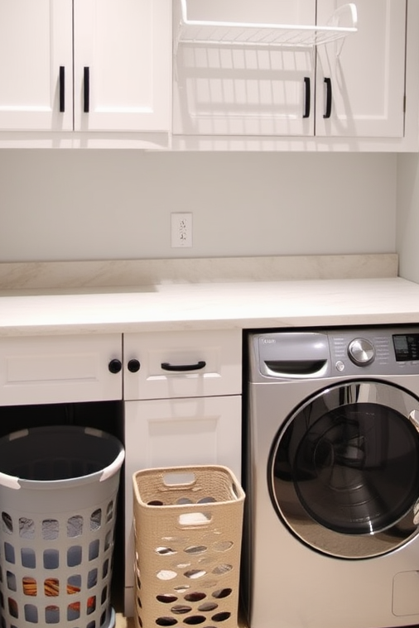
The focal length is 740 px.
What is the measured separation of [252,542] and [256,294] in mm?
740

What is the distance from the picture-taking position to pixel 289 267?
109 inches

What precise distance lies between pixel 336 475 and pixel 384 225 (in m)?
1.02

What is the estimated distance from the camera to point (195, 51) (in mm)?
2344

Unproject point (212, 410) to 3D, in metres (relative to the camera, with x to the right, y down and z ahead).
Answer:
(0.01, 0.27, 2.22)

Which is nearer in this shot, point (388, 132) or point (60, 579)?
point (60, 579)

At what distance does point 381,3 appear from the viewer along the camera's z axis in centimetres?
241

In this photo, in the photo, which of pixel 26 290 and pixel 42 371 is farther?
pixel 26 290

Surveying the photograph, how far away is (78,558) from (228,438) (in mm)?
520

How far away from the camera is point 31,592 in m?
2.12

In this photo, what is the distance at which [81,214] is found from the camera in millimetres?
2578

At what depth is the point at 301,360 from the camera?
7.10 ft

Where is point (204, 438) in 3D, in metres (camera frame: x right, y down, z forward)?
(-0.01, 0.35, 2.25)

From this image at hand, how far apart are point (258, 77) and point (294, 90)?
0.43 ft

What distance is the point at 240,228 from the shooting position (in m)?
2.72

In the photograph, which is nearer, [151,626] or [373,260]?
[151,626]

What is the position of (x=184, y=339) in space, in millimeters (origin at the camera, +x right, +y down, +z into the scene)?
(-73, 67, 2157)

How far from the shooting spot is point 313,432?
2218 millimetres

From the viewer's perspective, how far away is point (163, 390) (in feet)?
7.16

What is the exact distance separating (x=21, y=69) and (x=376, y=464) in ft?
5.13

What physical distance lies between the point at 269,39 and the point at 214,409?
1218 mm
